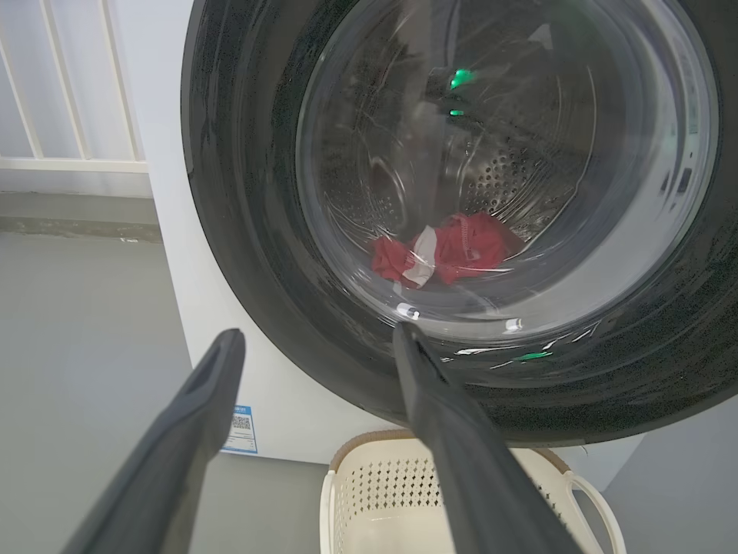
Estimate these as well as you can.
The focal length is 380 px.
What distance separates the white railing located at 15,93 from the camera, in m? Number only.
0.888
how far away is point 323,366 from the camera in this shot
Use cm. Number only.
39.8
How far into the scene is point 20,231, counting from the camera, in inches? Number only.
41.8
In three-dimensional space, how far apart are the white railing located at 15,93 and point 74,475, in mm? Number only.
1041
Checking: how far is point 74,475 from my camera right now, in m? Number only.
0.490
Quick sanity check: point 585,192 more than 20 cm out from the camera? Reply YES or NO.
YES
